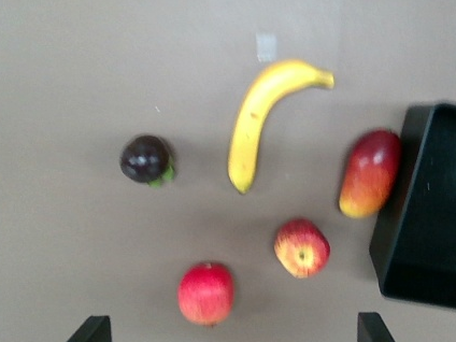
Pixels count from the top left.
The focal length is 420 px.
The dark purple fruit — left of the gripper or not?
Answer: Yes
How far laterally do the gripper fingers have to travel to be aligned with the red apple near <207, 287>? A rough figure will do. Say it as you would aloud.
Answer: Left by six centimetres
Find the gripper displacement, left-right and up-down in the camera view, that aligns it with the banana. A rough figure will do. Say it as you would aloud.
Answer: Right by four centimetres and up by fourteen centimetres
